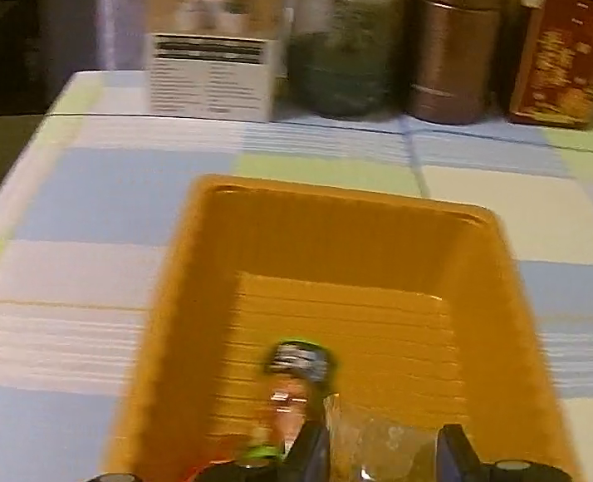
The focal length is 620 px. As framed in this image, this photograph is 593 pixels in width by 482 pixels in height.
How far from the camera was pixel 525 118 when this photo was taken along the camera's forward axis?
682 millimetres

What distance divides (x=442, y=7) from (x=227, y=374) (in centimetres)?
44.7

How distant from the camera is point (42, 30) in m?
0.753

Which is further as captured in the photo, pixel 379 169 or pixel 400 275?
pixel 379 169

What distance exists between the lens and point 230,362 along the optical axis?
377 millimetres

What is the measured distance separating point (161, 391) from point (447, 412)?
172mm

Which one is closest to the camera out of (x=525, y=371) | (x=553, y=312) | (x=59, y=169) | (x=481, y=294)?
(x=525, y=371)

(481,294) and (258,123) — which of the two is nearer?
(481,294)

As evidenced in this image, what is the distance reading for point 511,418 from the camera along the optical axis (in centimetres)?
31.0

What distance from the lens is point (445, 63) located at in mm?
638

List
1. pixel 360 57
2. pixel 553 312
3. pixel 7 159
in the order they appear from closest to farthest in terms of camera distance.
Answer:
pixel 553 312
pixel 360 57
pixel 7 159

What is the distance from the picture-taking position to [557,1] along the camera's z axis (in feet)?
1.949

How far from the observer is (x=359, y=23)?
0.605 m

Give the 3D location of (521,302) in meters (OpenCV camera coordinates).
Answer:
(0.132, 0.035, 0.349)

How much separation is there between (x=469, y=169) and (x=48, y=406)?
1.449 feet

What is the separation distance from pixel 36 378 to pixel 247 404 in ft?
0.436

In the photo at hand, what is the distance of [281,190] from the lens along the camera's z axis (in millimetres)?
420

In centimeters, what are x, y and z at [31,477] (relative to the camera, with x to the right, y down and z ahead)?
(-14.8, 12.3, 29.8)

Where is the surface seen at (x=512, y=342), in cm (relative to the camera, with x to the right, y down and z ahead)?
(12.1, 5.7, 33.3)

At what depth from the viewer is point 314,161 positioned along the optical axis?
1.915 feet

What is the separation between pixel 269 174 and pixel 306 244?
146 mm

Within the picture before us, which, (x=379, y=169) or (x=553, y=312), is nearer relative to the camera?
(x=553, y=312)

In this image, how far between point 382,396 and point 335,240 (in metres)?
0.119
